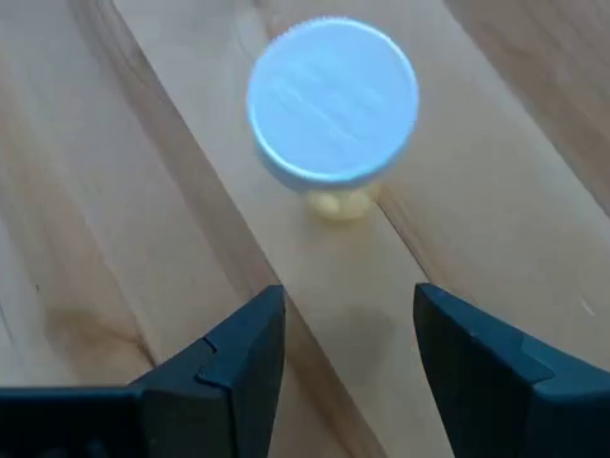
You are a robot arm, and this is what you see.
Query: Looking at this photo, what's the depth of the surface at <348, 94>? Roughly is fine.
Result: 6 cm
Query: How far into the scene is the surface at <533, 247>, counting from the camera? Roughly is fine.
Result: 12 cm
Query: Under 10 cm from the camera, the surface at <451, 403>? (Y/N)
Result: Y
